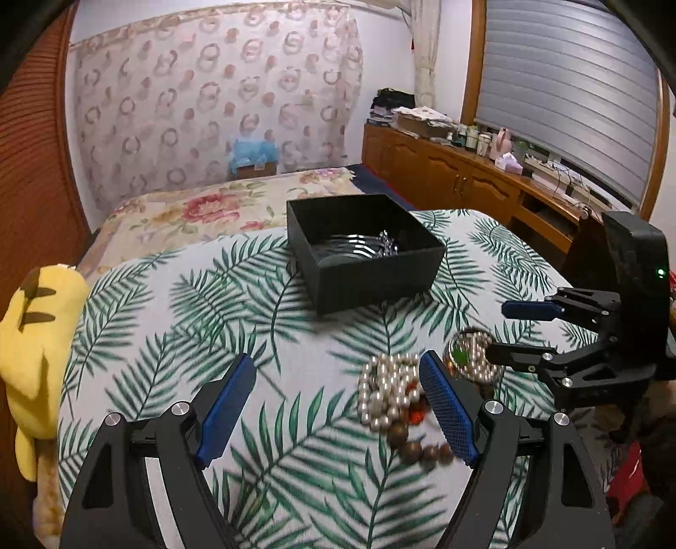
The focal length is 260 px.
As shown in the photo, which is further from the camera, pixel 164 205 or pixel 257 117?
pixel 257 117

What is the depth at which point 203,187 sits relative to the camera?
45.39 inches

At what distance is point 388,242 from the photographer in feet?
1.00

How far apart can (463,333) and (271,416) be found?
0.17 m

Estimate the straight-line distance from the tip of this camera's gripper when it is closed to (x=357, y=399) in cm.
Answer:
6.4

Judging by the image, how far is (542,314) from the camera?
17.9 cm

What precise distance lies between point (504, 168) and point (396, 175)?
2.910 feet

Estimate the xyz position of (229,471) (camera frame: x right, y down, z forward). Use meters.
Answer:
(-0.070, 0.118, 0.125)

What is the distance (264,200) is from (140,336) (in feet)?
3.28

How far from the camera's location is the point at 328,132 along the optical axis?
1881 millimetres

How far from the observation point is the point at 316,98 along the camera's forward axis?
1661mm

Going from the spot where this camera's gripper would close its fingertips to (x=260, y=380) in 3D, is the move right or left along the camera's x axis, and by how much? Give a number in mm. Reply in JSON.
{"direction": "left", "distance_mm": 58}

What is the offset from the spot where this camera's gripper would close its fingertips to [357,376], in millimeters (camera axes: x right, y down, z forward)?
(15, 33, 59)

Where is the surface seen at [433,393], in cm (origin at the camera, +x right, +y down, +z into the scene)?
(3.9, 4.4, 9.6)

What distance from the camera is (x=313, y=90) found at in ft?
5.26

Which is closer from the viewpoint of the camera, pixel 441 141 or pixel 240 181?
pixel 240 181

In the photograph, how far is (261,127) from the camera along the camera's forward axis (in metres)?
1.68

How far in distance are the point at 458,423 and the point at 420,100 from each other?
2334 mm

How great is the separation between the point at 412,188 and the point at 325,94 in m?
1.05

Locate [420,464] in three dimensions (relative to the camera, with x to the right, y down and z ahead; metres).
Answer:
(0.055, 0.118, 0.138)

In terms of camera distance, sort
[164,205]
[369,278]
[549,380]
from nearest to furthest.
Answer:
[549,380] → [369,278] → [164,205]

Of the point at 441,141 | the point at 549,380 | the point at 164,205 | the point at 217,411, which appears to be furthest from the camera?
the point at 441,141

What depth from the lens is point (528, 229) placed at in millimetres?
1091

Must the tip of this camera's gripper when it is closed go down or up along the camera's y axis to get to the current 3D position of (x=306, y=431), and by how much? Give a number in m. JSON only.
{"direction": "down", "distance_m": 0.062}

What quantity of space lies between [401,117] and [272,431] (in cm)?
203.1

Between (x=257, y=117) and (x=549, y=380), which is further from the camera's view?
(x=257, y=117)

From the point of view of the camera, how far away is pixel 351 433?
15.5cm
